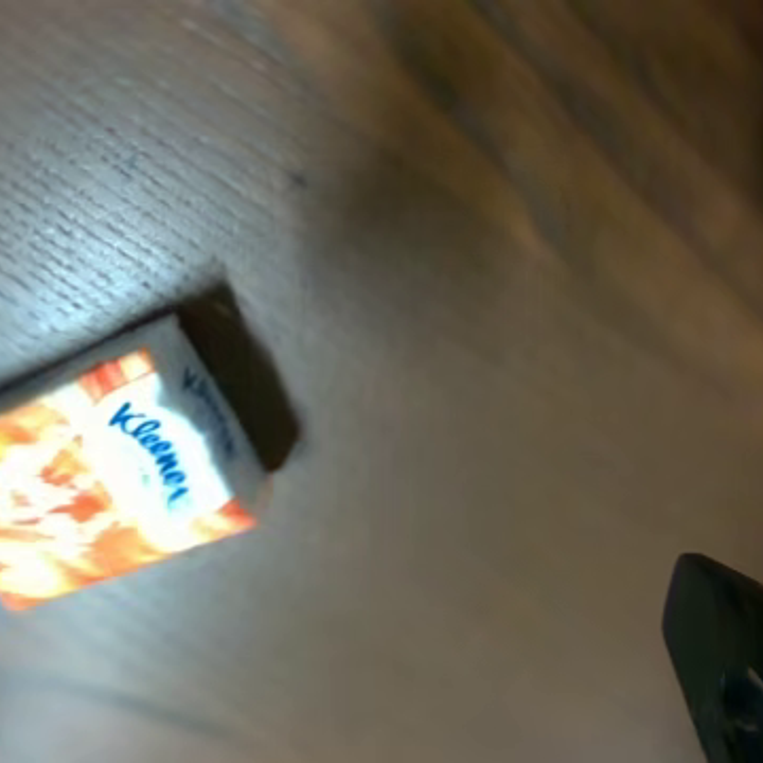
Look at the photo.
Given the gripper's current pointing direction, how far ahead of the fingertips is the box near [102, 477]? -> 6.1 cm
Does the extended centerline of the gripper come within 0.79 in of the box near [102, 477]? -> no
